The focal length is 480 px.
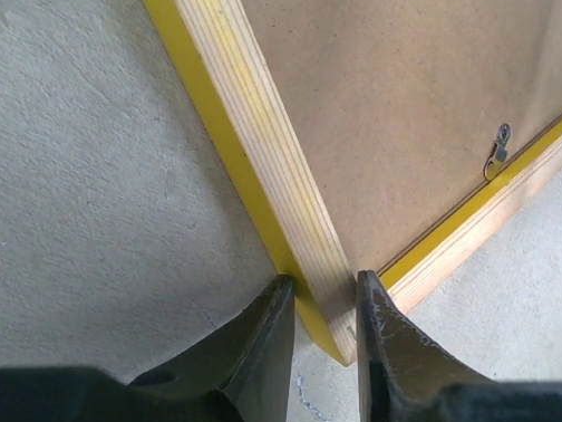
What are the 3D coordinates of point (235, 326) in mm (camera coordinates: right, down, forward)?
(-9, 23, 101)

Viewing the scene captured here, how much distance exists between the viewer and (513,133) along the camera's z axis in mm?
188

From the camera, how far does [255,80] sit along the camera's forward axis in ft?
0.391

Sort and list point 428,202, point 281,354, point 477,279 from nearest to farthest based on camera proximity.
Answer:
point 281,354 < point 428,202 < point 477,279

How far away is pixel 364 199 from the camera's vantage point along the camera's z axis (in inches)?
6.13

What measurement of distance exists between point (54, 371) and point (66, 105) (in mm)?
93

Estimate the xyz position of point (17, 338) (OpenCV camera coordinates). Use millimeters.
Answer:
(-61, 30, 122)

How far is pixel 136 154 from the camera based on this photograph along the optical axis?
0.411 feet

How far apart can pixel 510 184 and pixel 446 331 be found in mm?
72

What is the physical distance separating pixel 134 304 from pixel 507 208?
14.2cm

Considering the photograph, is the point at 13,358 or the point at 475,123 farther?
the point at 475,123

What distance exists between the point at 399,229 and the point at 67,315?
104mm

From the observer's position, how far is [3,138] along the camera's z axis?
11.1 centimetres

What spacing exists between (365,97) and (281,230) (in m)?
0.051

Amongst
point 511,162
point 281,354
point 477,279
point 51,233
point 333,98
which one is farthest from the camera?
point 477,279

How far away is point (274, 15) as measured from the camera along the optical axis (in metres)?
0.128

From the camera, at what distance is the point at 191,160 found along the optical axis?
132 mm

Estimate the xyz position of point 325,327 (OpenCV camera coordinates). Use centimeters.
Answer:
(1.4, 3.6, 14.8)

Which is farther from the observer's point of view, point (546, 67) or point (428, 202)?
point (546, 67)

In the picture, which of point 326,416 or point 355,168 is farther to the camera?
point 326,416

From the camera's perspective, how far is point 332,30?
0.450ft

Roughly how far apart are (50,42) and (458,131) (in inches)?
5.14

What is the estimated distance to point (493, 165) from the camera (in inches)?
7.27
